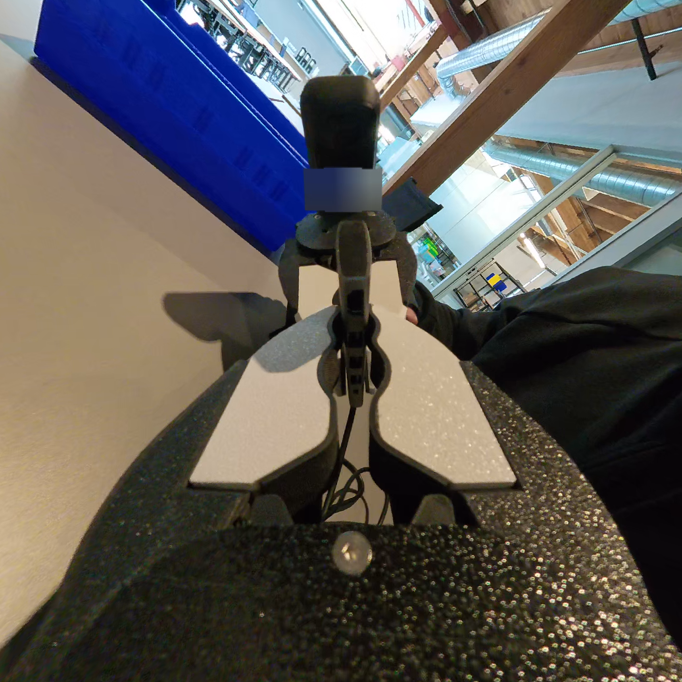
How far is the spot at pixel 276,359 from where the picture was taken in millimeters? Roughly 98 millimetres.
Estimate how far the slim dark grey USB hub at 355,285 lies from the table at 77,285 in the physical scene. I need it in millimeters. Estimated: 176 millimetres.
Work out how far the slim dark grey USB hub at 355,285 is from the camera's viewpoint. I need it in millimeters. I'd say 95 millimetres.
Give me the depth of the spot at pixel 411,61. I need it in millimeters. 4781 millimetres.
